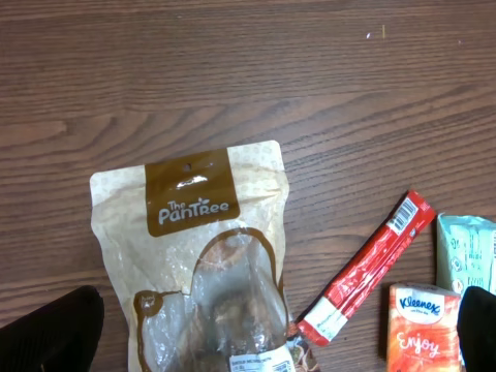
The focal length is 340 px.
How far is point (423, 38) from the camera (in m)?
0.327
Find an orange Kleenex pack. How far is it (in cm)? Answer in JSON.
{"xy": [425, 326], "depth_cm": 26.6}
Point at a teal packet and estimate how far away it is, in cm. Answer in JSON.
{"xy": [476, 253], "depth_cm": 29.4}
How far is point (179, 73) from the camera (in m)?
0.290
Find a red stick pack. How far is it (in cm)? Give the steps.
Pixel: (373, 262)
Endpoints: (307, 338), (425, 200)
Size in pixels = √((425 − 307)² + (338 − 200)²) = 182 px
True size ≈ 16.0 cm
Depth = focal length × true size ÷ size in pixels = 340 × 16.0 ÷ 182 = 29.9 cm
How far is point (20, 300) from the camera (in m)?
0.257
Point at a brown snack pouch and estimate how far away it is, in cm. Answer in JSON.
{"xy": [192, 238], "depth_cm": 25.2}
